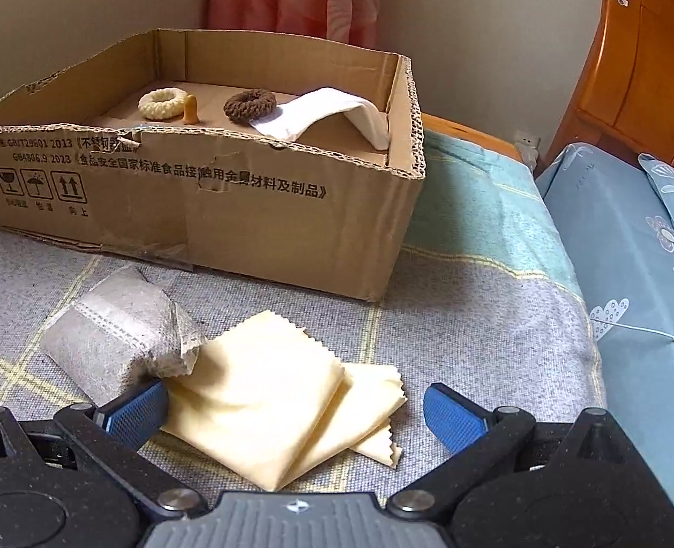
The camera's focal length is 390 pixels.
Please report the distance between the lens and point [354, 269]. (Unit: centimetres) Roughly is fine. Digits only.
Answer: 18
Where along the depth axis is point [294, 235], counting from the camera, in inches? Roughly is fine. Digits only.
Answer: 7
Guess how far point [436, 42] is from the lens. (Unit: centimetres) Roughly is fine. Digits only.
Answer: 100
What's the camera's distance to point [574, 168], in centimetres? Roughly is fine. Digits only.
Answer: 87
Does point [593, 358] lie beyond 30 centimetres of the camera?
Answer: no
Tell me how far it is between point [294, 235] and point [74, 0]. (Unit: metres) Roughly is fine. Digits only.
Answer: 0.49
